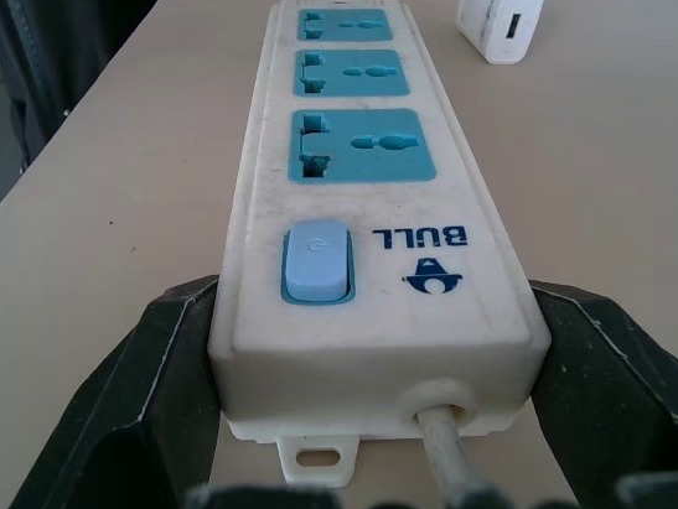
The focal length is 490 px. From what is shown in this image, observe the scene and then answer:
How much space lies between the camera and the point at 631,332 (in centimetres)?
7.0

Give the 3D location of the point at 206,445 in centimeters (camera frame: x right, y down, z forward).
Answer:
(-2.1, 3.0, 7.6)

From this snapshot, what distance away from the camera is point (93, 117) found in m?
0.198

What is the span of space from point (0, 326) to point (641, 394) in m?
0.143

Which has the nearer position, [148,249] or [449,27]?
[148,249]

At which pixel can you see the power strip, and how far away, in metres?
(367, 239), 0.092 metres

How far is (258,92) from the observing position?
136 mm

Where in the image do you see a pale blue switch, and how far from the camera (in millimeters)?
(314,264), 83 millimeters

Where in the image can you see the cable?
(450,456)

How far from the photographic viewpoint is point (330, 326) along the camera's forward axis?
0.256 ft

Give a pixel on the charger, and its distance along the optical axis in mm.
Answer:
(500, 11), 224 mm

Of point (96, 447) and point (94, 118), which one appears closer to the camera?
point (96, 447)

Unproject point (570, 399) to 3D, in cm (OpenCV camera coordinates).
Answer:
(3.6, 2.2, 7.6)

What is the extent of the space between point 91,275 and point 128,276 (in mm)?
11

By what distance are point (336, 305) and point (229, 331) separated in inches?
0.69

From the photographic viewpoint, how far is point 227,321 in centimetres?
7.9

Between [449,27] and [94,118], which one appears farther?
[449,27]

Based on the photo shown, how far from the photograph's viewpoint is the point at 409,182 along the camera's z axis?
0.105 metres

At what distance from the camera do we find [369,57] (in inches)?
5.93

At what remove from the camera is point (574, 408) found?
0.075 meters

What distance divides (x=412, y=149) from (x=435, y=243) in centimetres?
3.2
